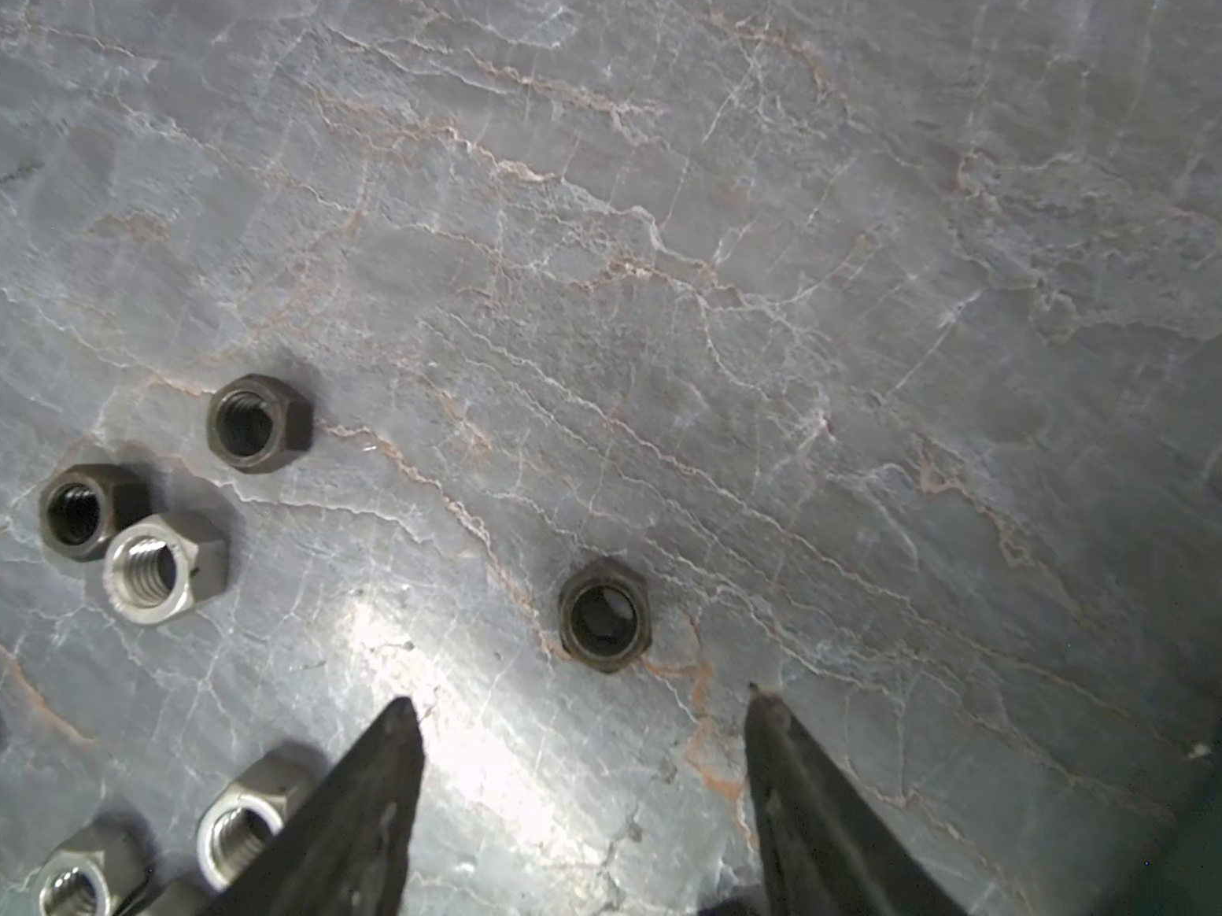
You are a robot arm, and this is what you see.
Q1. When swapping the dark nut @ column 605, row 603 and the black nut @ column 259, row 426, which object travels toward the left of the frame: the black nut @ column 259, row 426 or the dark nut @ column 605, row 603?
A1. the dark nut

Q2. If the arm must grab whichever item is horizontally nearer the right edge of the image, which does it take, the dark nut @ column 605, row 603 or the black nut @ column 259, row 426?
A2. the dark nut

